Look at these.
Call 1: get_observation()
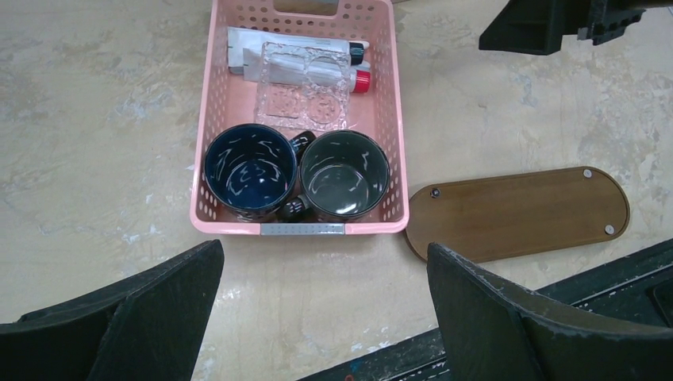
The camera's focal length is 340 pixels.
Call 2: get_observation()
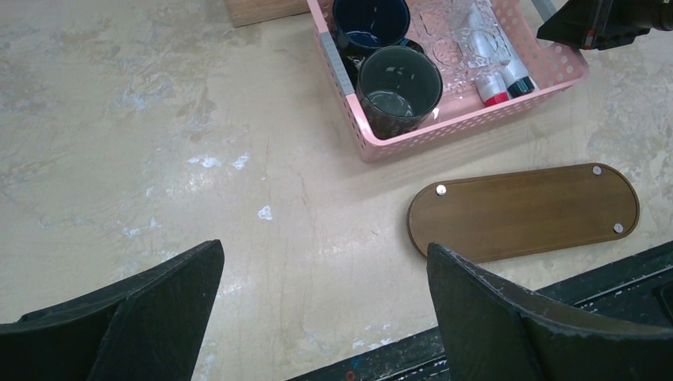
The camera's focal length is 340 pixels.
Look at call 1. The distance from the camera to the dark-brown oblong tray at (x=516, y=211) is 422 mm.
